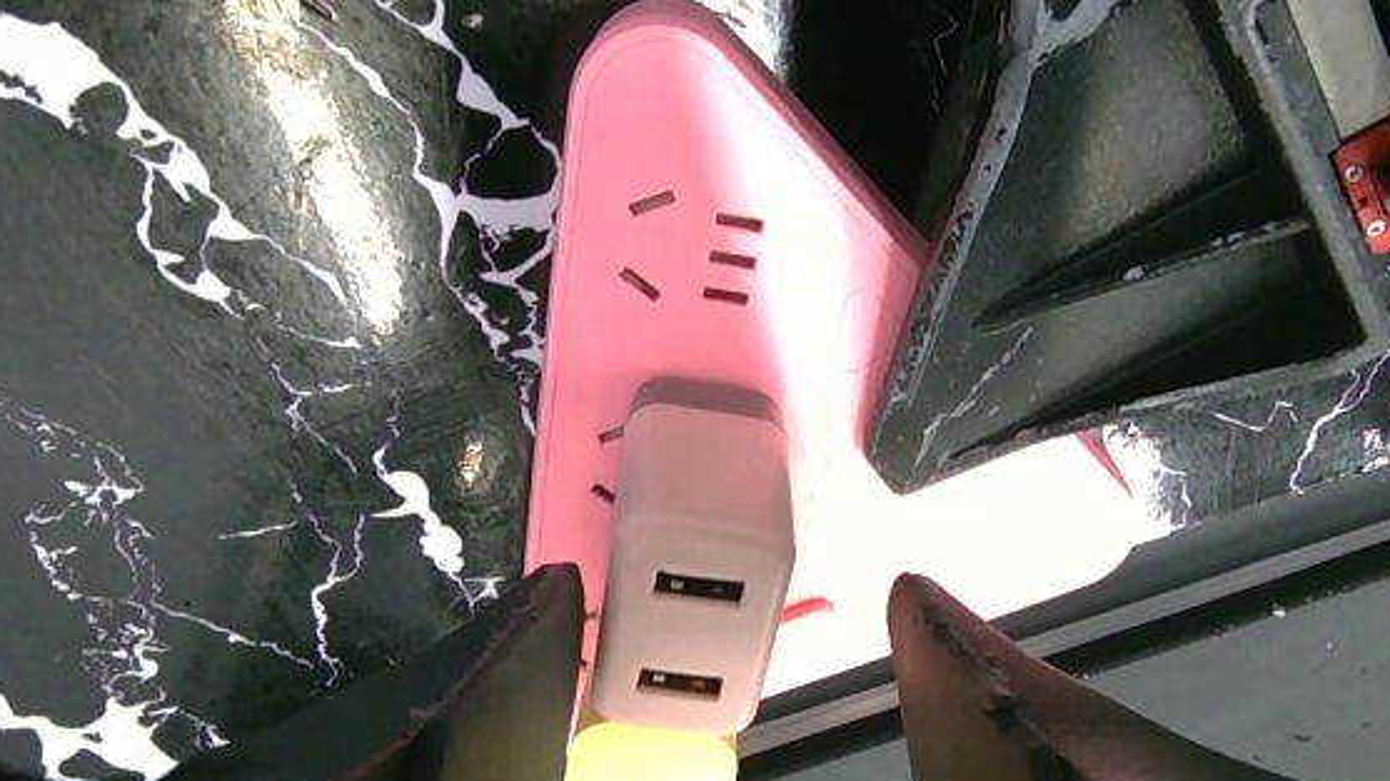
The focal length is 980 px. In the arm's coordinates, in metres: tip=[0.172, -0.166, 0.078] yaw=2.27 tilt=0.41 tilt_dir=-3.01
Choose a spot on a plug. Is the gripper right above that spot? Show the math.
Plug: pixel (704, 520)
Where the gripper would land: (737, 594)
Offset right in the picture ~ -0.006 m
Offset up in the picture ~ 0.017 m
Picture right, in the arm's axes = (cos(yaw), sin(yaw)) = (cos(2.27), sin(2.27)) = (-0.644, 0.765)
Picture up, in the arm's axes = (-sin(yaw), cos(yaw)) = (-0.765, -0.644)
Move = offset right * picture right + offset up * picture up = -0.006 * (-0.644, 0.765) + 0.017 * (-0.765, -0.644) = (-0.009, -0.016) m
Goal = tip + move = (0.172, -0.166) + (-0.009, -0.016) = (0.163, -0.182) m
Length of the move = sqrt((-0.009)**2 + (-0.016)**2) = 0.018 m
Lined up (within 0.02 m)? 0.018 < 0.02, so yes
